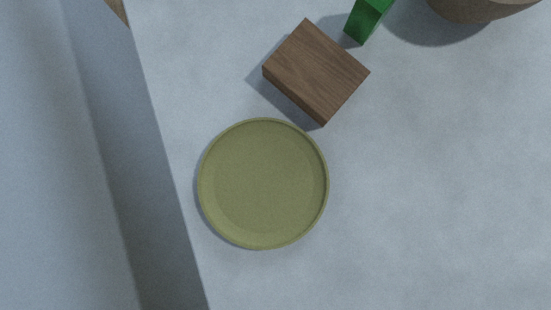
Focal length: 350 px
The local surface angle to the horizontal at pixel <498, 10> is 85 degrees.
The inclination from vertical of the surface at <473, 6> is 6 degrees.
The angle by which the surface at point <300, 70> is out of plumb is 90 degrees.
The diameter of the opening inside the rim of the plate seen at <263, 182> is 12.5 cm.
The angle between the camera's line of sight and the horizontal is 85 degrees.
